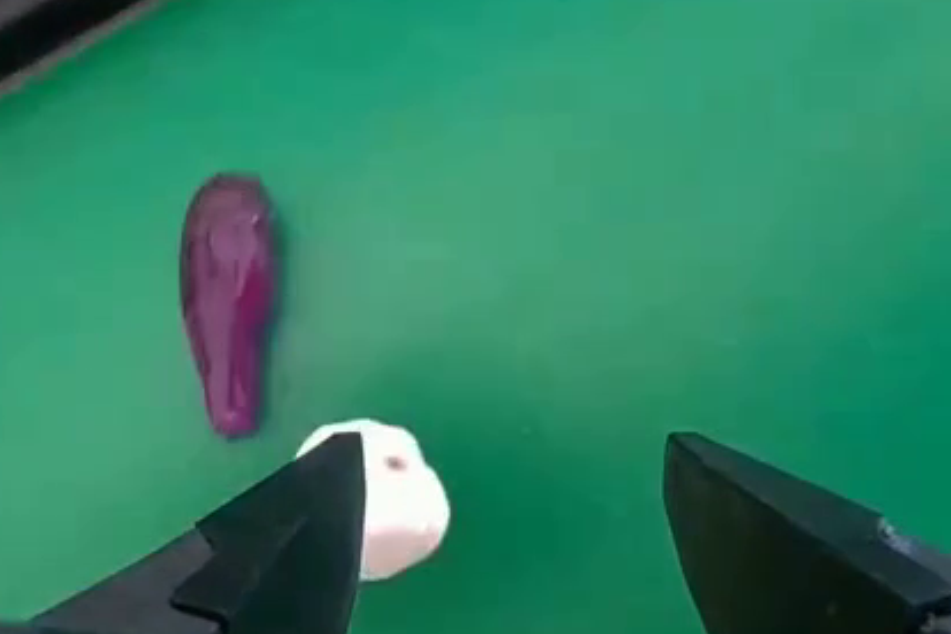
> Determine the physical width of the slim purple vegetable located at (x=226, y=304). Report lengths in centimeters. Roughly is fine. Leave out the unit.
2
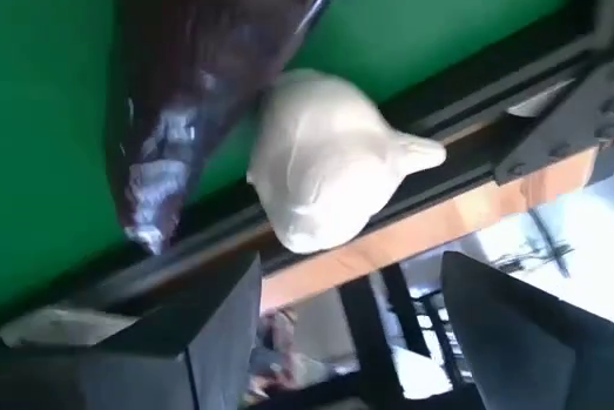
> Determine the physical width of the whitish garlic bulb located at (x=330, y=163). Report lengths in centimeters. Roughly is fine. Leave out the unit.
5
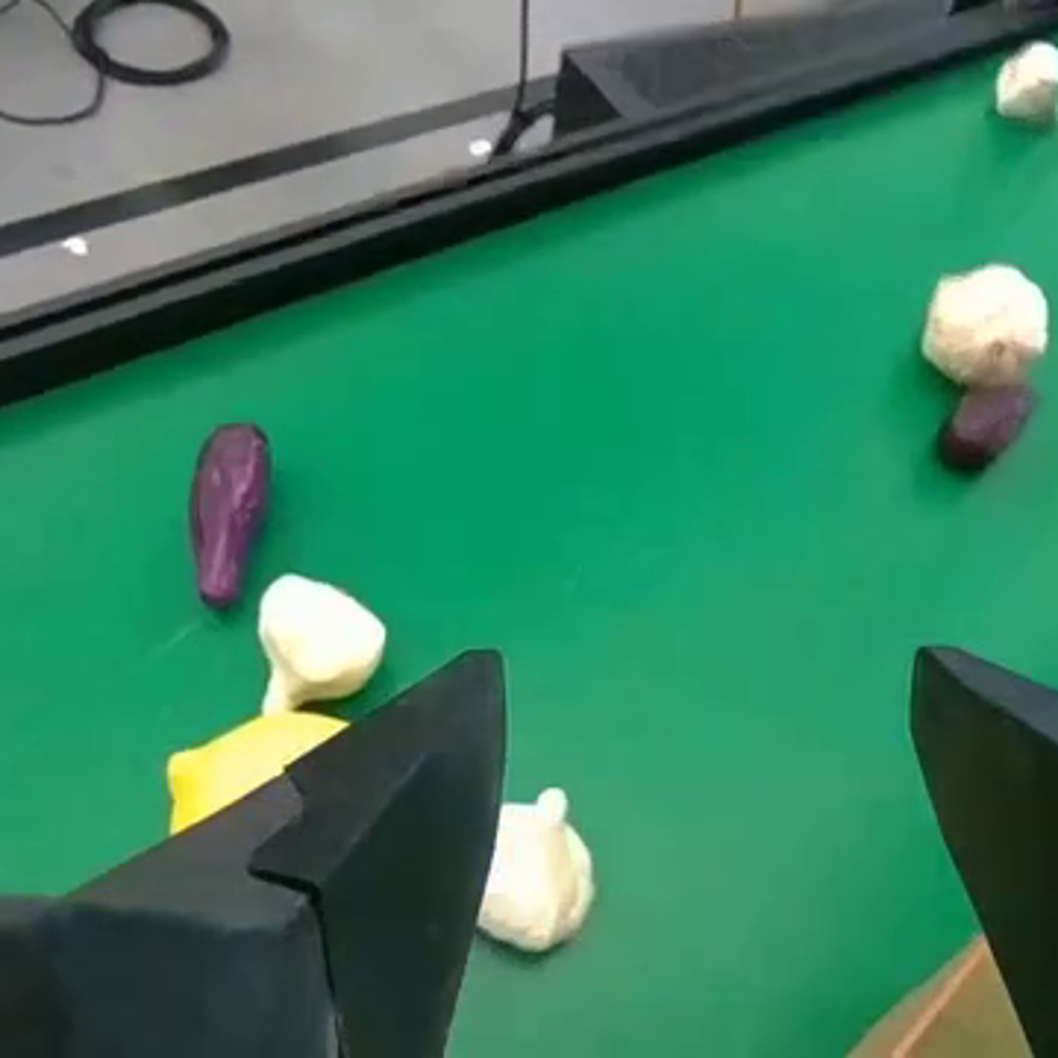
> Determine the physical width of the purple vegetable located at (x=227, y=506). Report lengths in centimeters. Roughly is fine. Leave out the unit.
2
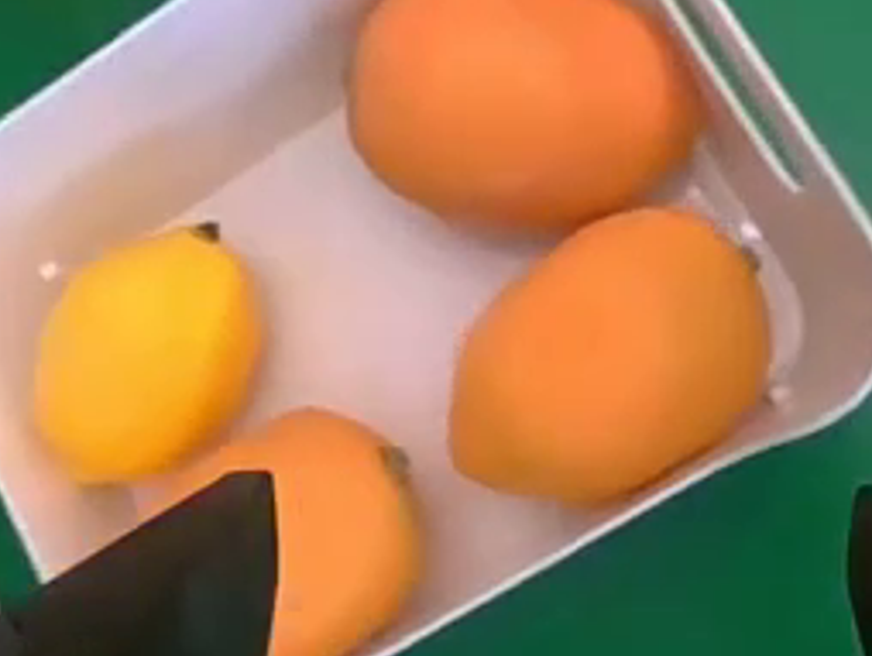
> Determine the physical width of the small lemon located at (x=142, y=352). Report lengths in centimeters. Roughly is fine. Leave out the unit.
6
